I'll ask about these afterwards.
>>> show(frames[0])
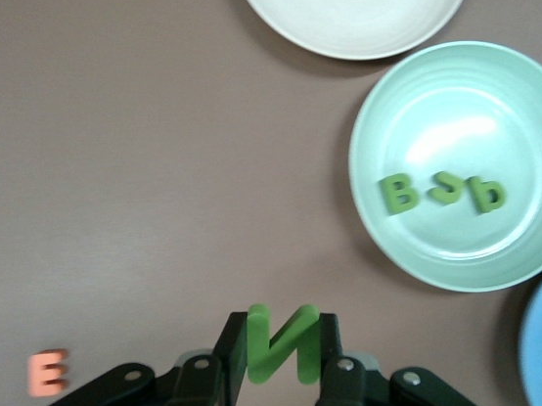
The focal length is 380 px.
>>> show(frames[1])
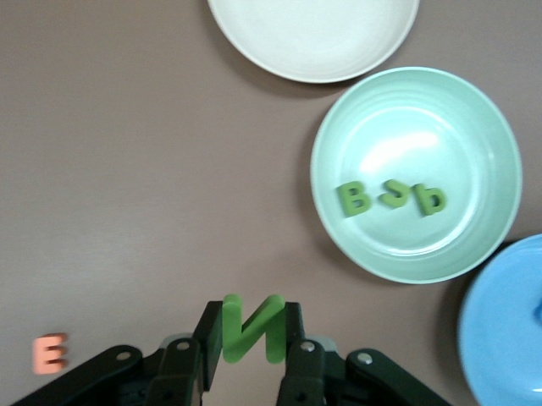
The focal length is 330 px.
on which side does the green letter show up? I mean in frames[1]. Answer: right
